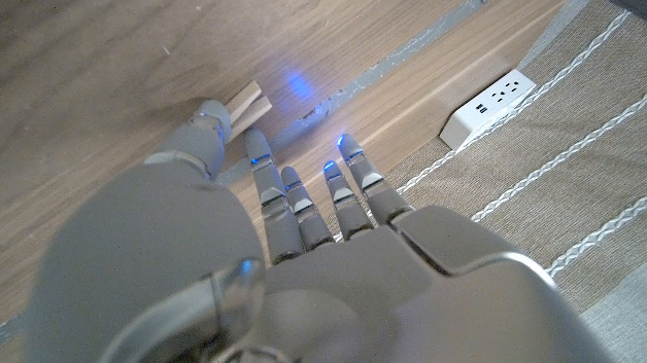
- Work out how far the small wooden clothespin seen at x=249, y=102 is from the camera's viewpoint. Report lengths in millimetres. Reply in plain English.
- From where the picture was taken, the small wooden clothespin seen at x=249, y=102 is about 144 mm away.
- How much farther into the scene does pixel x=559, y=52 lie than pixel x=74, y=129 (millimetres)? Reply in plain English.
- Relative to pixel x=74, y=129, pixel x=559, y=52 is further back by 372 mm.
- Between pixel x=125, y=120 and pixel x=577, y=241, which is at greater depth? Reply in plain English.
- Depth comparison of pixel x=125, y=120 and pixel x=577, y=241: the farther is pixel x=577, y=241.
- Find the depth of pixel x=199, y=66. Report lengths in millimetres. Reply in plain English.
- Pixel x=199, y=66 appears at a camera distance of 120 mm.
